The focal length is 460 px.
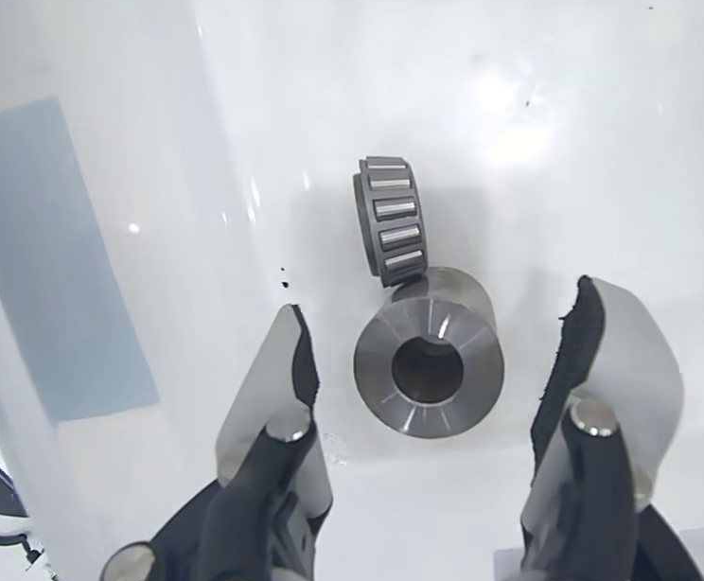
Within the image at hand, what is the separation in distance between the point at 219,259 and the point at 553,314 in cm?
12.0

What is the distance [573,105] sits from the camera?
0.129m

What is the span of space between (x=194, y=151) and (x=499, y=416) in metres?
0.142

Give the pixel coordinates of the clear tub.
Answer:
[23,207]

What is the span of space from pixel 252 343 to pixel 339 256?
1.88 inches

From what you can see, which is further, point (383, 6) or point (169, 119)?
point (169, 119)

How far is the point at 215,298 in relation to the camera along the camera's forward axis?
0.177 metres

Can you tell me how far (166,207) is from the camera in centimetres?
17.4

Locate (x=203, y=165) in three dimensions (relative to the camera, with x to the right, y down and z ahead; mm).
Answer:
(-51, -43, 167)

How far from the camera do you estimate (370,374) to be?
116 mm

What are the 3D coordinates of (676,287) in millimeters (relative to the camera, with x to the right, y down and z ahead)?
(105, -2, 131)

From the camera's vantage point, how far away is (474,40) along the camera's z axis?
0.440 feet

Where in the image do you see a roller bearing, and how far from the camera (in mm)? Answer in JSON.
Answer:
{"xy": [390, 231], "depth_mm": 118}

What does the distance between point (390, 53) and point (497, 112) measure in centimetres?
3.8

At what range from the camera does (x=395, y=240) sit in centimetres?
11.9

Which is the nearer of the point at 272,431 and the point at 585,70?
the point at 272,431

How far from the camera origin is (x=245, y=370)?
179 mm

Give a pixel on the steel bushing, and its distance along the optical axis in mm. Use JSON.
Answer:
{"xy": [428, 367], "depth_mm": 115}

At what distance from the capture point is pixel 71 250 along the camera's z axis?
189 millimetres

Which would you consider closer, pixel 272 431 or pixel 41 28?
pixel 272 431
